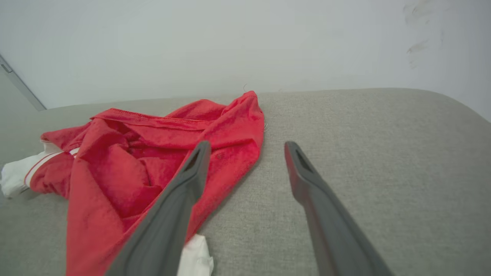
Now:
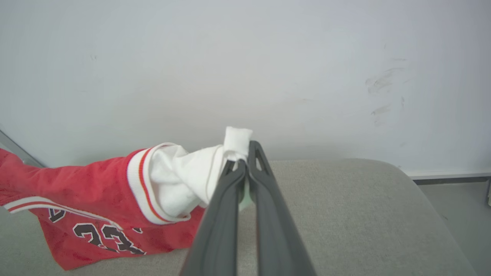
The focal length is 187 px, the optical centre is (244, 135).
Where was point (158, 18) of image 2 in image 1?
out of view
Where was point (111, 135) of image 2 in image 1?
[132, 89]
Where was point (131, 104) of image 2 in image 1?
[155, 48]
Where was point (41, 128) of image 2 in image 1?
[64, 80]
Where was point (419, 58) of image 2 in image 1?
out of view
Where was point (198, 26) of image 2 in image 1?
out of view
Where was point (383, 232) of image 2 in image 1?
[450, 140]
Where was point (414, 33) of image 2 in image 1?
out of view
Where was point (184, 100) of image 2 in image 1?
[210, 43]
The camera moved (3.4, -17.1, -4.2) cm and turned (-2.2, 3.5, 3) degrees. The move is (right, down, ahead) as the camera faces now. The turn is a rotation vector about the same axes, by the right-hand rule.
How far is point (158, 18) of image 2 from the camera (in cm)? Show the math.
In image 1: out of view, so can't triangulate
Depth: about 41.6 cm
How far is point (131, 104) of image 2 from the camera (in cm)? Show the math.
In image 1: (155, 48)
Lens distortion: small
With the camera's turn undone = (155, 48) rotated by (2.2, -3.5, -3) degrees = (134, 41)
Disparity in y = 41 - 104 = -63 px
Pixels from centre = 41 - 135 = -94 px
Depth = (focal length * move down - pixels from centre * move ahead) / disparity = (187 * (-17.1) - (-94) * (-4.2)) / (-63) = (-3197.7 - 394.8) / (-63) = -3592.5 / (-63) = 57.0 cm
